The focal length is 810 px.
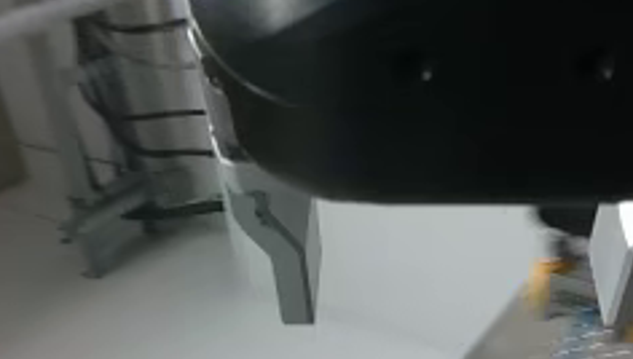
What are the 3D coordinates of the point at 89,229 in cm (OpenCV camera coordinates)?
(-55.9, 12.6, 209.1)

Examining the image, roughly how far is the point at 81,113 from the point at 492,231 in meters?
1.245

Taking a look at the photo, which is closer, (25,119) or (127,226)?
(127,226)

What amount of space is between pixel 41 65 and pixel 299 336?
0.845 m

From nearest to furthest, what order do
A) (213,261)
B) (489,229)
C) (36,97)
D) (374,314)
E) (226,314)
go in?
(489,229) → (374,314) → (226,314) → (213,261) → (36,97)

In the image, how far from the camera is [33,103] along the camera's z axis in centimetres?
255.6

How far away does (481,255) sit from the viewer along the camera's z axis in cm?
151.7

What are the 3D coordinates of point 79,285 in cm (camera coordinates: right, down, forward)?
(-61.1, 27.7, 216.8)

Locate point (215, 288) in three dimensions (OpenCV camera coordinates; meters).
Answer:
(-0.252, 0.273, 2.064)

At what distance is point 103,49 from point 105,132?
9.87 inches

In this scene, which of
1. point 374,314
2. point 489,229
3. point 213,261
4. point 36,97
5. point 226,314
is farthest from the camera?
point 36,97

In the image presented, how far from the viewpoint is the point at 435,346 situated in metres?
1.700

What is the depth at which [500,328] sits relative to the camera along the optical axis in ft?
2.078

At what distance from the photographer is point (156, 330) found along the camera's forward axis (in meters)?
1.925

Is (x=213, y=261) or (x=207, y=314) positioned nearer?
(x=207, y=314)

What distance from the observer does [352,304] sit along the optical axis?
180.7cm

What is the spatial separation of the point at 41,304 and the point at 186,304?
379 mm

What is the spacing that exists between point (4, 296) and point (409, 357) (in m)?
1.093

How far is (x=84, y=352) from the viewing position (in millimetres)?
1890

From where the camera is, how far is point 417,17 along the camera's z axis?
0.078 m

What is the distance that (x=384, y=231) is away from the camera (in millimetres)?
1648

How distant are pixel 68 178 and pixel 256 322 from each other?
1.953 ft

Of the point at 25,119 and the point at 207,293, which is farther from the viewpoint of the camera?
the point at 25,119
